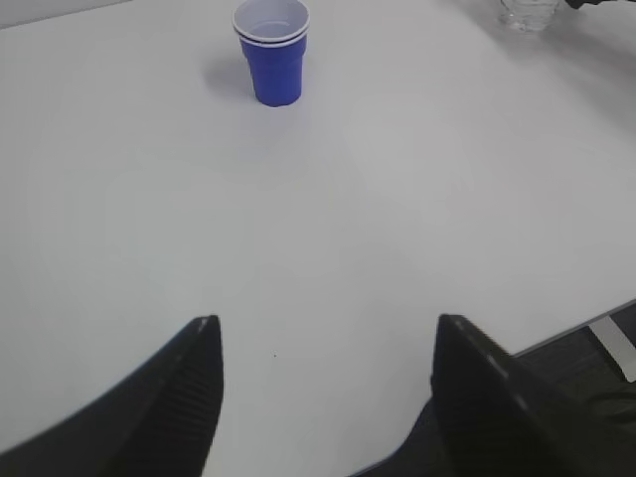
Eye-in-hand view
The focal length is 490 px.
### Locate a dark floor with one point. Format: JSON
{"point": [596, 367]}

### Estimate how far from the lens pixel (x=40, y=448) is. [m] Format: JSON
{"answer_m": 0.067}

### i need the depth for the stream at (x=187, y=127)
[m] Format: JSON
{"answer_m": null}

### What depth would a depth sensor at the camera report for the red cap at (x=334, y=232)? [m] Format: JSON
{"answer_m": null}

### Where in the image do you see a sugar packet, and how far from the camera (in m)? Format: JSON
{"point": null, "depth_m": null}

